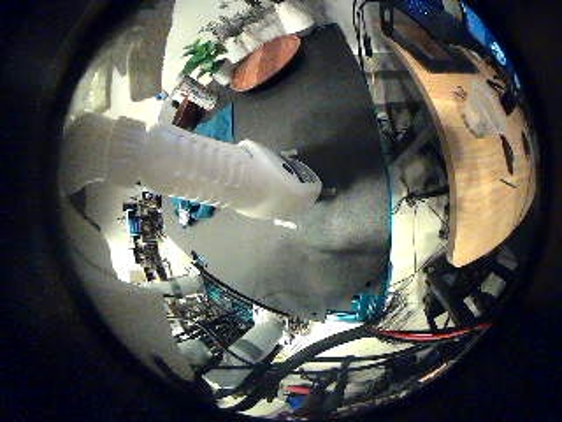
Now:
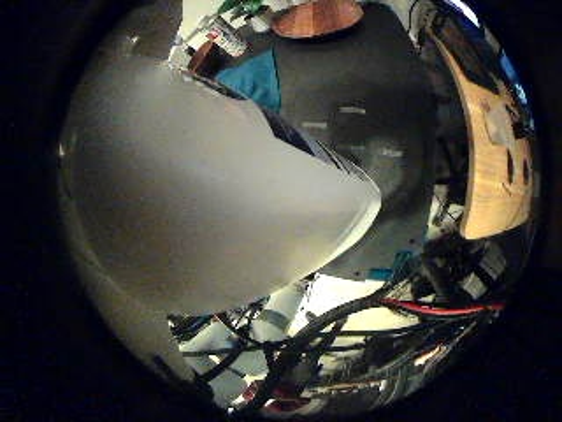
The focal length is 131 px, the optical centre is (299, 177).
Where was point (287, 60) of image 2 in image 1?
[243, 112]
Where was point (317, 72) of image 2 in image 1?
[261, 122]
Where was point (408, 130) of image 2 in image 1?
[347, 162]
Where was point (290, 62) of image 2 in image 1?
[243, 115]
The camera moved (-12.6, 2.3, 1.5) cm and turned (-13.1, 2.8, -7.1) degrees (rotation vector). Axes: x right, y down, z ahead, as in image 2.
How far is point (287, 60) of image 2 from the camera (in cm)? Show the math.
Match in image 1: (243, 112)
Lens distortion: too large to triangulate
Depth ≈ 27.0 cm
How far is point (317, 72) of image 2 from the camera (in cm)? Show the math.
Match in image 1: (261, 122)
Lens distortion: too large to triangulate
Depth ≈ 24.6 cm
